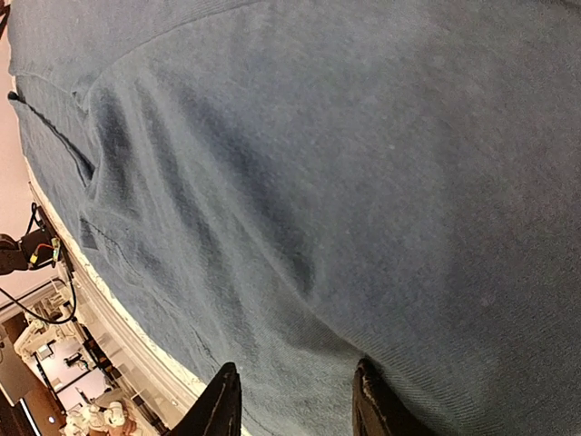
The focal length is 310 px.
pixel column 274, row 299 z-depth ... 3.7 in
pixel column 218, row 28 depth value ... 2.6 in
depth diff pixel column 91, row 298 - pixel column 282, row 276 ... 12.8 in
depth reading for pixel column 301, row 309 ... 3.5 in
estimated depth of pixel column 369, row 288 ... 2.7 in
